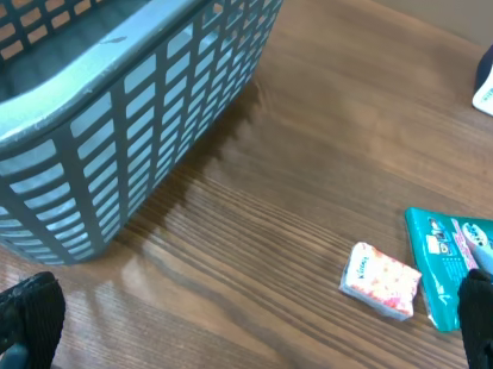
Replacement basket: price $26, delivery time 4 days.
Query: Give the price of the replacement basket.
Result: $26
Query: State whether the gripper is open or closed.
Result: The gripper is open, with its fingers spread wide apart.
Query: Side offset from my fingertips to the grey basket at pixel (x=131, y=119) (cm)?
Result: It comes to 7.4 centimetres to the left.
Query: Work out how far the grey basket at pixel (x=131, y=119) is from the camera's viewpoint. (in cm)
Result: Somewhere near 22.1 centimetres.
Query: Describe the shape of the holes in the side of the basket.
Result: They are roughly rectangular slots with rounded corners.
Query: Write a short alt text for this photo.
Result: A grey plastic basket and two small packaged items sit on a brown wood-grain surface, with dark gripper fingers at the edges.
